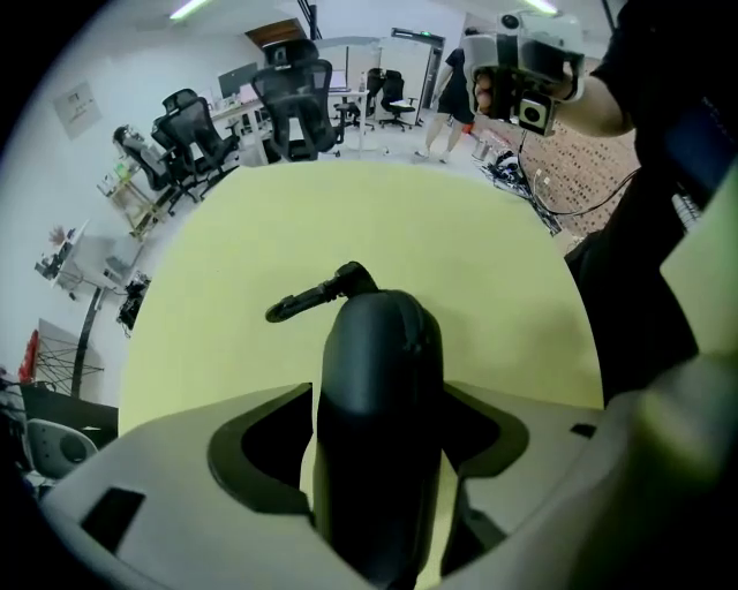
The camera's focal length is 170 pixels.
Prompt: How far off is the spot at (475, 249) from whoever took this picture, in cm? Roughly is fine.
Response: Somewhere near 29 cm.

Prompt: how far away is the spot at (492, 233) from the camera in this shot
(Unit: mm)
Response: It's about 334 mm away.

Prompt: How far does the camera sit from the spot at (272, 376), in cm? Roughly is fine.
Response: Roughly 17 cm.

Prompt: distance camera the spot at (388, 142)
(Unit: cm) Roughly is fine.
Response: The spot at (388, 142) sits about 235 cm away.

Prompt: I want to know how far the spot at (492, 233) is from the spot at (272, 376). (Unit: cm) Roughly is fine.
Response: Approximately 47 cm.

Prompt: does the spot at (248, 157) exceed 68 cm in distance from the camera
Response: Yes.

